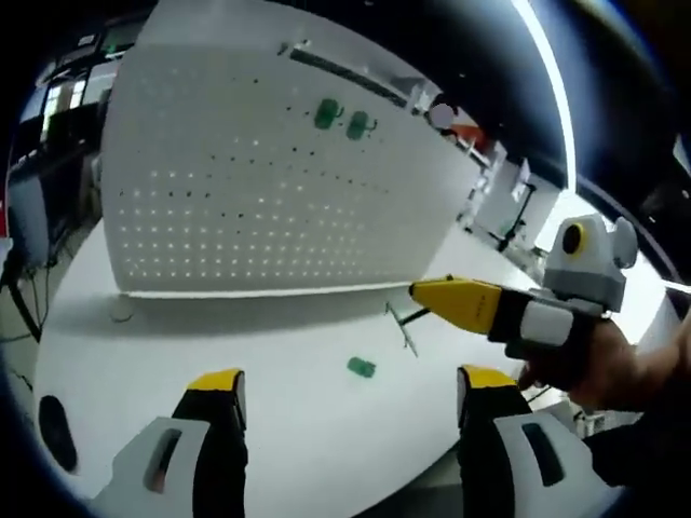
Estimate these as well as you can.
**Looking at this photo, would you say point (328, 258) is nearer to the camera than point (398, 263)? Reply YES or NO.**
YES

**In this picture, how far from the camera is point (420, 213) in centimetres?**
46.7 centimetres

**What margin of depth does point (457, 227) have over point (211, 323) in centimetres?**
146.0 centimetres

**For this image, determine the depth of point (498, 204). Measure in centimetres.**
419.6 centimetres

**Does the gap between the lens and point (423, 297) exceed 5 centimetres? Reply YES or NO.**
YES

**If you stretched a string from point (211, 323) straight to point (423, 297), how long would it be in centimetres?**
32.0 centimetres

